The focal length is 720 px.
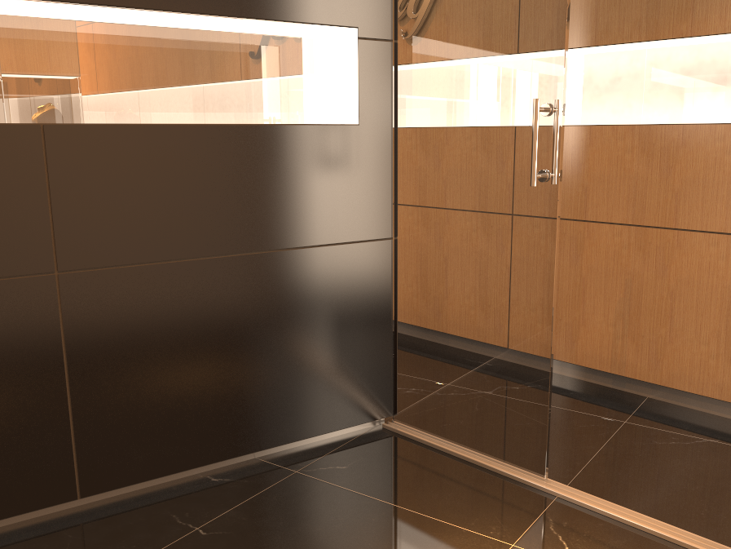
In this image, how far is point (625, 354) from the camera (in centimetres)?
390

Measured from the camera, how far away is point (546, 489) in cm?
287

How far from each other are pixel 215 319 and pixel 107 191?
26.0 inches

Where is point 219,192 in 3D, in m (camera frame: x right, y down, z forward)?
(-0.58, -0.32, 2.88)

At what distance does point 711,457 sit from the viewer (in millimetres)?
3170

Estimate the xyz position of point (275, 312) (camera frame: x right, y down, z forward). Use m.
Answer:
(-0.39, 0.16, 3.10)

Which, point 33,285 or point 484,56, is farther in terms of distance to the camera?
point 484,56

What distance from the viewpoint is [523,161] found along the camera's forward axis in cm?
279

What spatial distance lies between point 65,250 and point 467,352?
1660 mm

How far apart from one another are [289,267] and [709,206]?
6.72 ft

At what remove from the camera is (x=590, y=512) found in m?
2.72

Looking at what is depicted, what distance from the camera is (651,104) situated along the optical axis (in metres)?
3.63

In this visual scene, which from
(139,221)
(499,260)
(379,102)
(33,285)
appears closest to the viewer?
(33,285)

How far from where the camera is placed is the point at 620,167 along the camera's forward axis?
3.78m

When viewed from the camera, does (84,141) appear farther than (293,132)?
No

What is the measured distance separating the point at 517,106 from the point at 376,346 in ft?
4.23

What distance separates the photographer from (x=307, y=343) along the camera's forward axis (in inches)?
126

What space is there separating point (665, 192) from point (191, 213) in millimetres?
2337

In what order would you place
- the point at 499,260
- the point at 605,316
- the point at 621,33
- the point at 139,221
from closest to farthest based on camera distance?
the point at 139,221 < the point at 499,260 < the point at 621,33 < the point at 605,316

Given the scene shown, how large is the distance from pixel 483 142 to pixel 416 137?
36 cm

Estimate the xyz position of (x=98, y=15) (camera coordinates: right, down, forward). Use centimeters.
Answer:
(-93, -90, 254)

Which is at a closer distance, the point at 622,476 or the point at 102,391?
the point at 102,391

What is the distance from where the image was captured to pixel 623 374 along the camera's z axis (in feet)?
12.9
